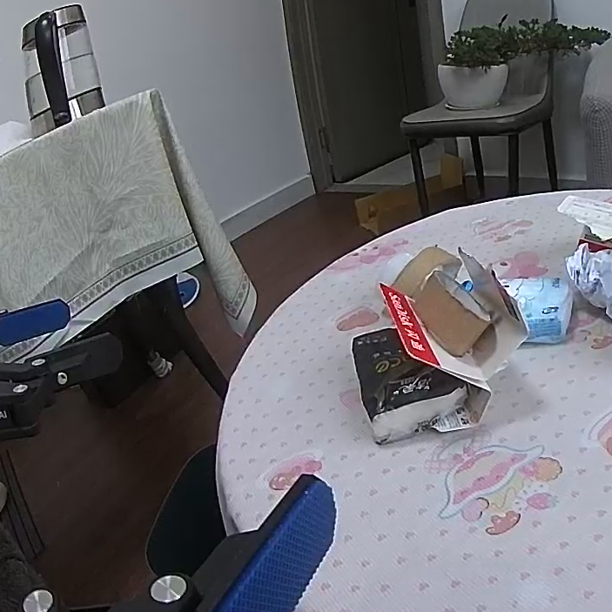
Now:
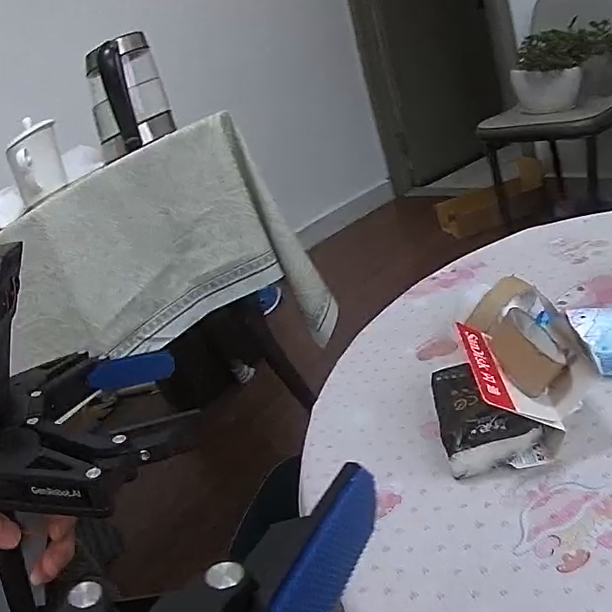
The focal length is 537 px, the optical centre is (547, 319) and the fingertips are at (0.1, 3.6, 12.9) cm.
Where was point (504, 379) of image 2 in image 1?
[428, 337]
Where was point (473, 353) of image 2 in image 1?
[396, 312]
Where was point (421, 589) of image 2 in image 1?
[345, 557]
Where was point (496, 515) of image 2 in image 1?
[420, 480]
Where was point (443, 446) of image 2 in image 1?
[365, 410]
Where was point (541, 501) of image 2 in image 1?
[467, 465]
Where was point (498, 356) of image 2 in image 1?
[422, 317]
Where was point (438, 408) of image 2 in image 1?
[359, 374]
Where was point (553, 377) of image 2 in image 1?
[477, 337]
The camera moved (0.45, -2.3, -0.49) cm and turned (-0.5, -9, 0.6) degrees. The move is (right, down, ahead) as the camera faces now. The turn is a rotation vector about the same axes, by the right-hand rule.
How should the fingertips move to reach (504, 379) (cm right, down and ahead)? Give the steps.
Match in image 1: (428, 337)
Lens distortion: small
With the camera's turn undone = (428, 337) rotated by (0.5, 9, -0.6) degrees = (514, 333)
Shift in y = 333 − 379 = -46 px
Pixels from centre = 333 − 319 = 14 px
Depth = (focal length × move down − pixels from centre × move ahead) / shift = (537 × (-2.3) − 14 × (-0.49)) / (-46) = (-1235.1 − (-6.86)) / (-46) = -1228.24 / (-46) = 26.7 cm
Right of the camera = (x − centre x) × depth / focal length = (504 − 547) × 26.7 / 537 = -2.1 cm
Down from the camera = (y − centre y) × depth / focal length = (379 − 319) × 26.7 / 537 = 3.0 cm
Offset = (right, down, depth) − fingertips = (-2.1, 3.0, 26.7) − (0.1, 3.6, 12.9) = (-2.2, -0.6, 13.8) cm
Between the fingers? no
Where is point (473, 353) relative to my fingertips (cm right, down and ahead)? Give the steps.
Match in image 1: (396, 312)
Lens distortion: small
With the camera's turn undone = (396, 312) rotated by (0.5, 9, -0.6) degrees = (484, 309)
Shift in y = 309 − 353 = -44 px
Pixels from centre = 309 − 319 = -10 px
Depth = (focal length × move down − pixels from centre × move ahead) / shift = (537 × (-2.3) − (-10) × (-0.49)) / (-44) = (-1235.1 − 4.9) / (-44) = -1240 / (-44) = 28.2 cm
Right of the camera = (x − centre x) × depth / focal length = (473 − 547) × 28.2 / 537 = -3.9 cm
Down from the camera = (y − centre y) × depth / focal length = (353 − 319) × 28.2 / 537 = 1.8 cm
Offset = (right, down, depth) − fingertips = (-3.9, 1.8, 28.2) − (0.1, 3.6, 12.9) = (-4.0, -1.8, 15.3) cm
Between the fingers? no
